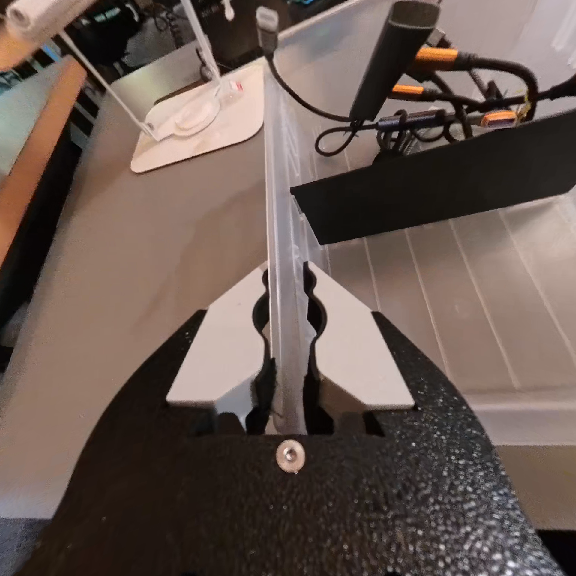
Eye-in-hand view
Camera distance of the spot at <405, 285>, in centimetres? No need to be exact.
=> 19 centimetres.
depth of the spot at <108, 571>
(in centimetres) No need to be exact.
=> 4 centimetres.
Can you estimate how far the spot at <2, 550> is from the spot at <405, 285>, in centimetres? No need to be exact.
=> 159 centimetres.
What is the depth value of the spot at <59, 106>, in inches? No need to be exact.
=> 17 inches.
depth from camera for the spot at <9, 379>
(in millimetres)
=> 292 millimetres.
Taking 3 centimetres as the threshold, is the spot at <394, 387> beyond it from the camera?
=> Yes.
